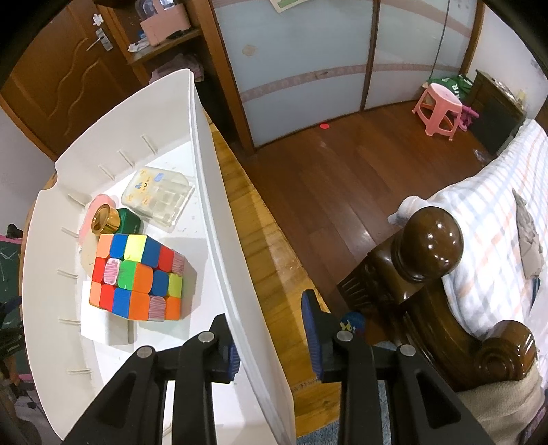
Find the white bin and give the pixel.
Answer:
[219,212]

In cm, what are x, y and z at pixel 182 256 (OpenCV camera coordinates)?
(-7.7, 1.2, 15.8)

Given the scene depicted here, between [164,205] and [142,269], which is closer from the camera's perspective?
[142,269]

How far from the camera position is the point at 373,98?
39.12 inches

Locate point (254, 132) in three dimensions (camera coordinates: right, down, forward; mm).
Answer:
(-110, -527, 925)

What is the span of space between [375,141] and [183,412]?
1254mm

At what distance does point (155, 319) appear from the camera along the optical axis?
0.384ft

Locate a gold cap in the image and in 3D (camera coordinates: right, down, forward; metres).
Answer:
[117, 219], at (-0.144, -0.021, 0.151)

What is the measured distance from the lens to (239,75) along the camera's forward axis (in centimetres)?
62.1

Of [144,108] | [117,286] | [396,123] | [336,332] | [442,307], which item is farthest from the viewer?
[396,123]

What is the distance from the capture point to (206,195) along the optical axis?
7.9cm

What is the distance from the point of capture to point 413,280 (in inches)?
11.96

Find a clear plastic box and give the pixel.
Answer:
(157,195)

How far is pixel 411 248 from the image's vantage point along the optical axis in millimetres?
274

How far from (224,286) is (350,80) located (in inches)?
47.92

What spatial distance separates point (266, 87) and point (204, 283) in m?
0.891

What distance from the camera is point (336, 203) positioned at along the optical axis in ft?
2.887

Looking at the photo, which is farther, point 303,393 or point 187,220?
point 187,220

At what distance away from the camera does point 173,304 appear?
13.9 centimetres

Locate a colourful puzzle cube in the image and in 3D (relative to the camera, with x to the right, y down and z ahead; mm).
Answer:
(137, 277), at (-84, 21, 106)

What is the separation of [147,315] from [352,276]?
51.3 centimetres
